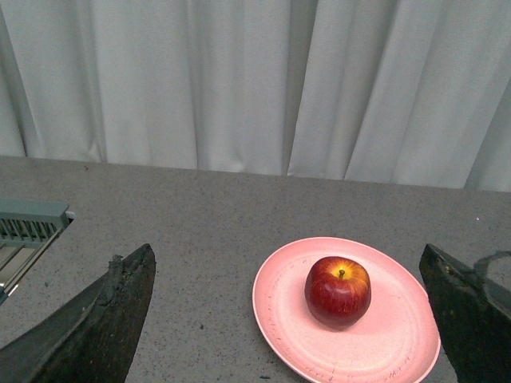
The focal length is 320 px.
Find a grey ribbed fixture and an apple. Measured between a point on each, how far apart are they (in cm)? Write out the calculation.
Grey ribbed fixture: pixel (28, 227), depth ≈ 57.9 cm
Apple: pixel (338, 290), depth ≈ 35.2 cm
Gap across the image ≈ 51.0 cm
Depth gap = 57.9 − 35.2 = 22.7 cm
Total distance = √(gap across the image² + depth gap²) = √(51.0² + 22.7²) = 55.8 cm
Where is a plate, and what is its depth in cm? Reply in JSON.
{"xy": [399, 335], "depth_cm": 38.2}
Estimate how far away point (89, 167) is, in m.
0.703
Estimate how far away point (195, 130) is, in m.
0.671
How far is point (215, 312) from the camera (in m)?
0.405
